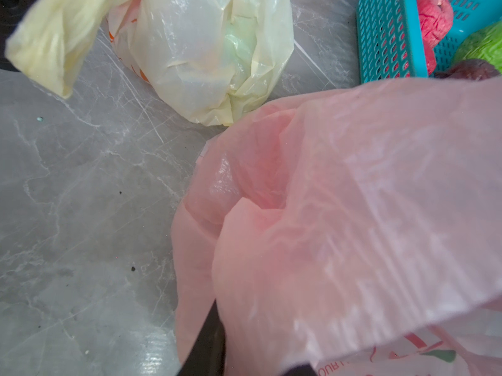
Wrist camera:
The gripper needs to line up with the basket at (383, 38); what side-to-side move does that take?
Roughly 6.1 in right.
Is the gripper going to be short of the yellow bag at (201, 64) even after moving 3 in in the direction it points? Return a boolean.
true
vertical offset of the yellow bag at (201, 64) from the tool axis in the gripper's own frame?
The gripper should go 3.6 in up.
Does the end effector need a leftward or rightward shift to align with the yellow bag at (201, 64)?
For the yellow bag at (201, 64), it's left.
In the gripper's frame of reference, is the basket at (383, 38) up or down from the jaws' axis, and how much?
The basket at (383, 38) is 4.7 in up.
